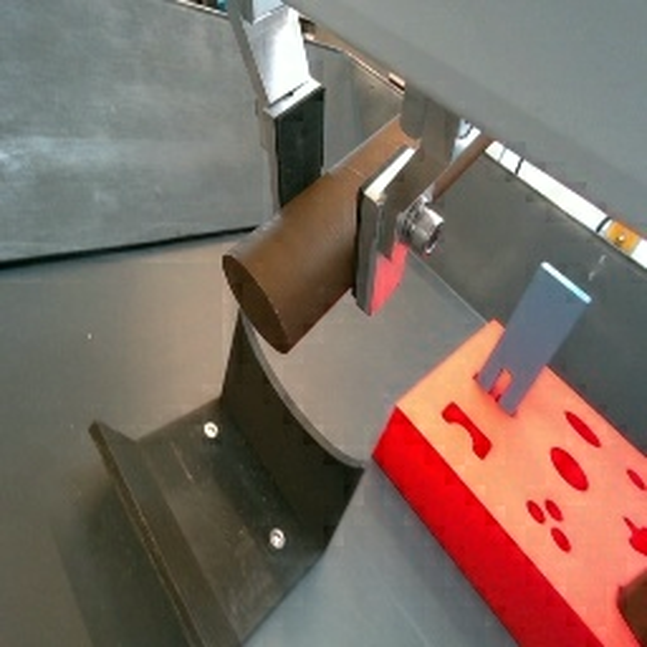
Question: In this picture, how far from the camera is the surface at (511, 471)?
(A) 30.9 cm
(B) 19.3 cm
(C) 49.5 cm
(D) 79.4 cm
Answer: A

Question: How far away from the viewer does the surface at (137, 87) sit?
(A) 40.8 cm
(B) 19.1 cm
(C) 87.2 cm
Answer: A

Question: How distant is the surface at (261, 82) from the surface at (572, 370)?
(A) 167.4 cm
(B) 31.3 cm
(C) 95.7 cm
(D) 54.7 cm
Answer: D

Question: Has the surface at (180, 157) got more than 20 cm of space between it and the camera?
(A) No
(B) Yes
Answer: B

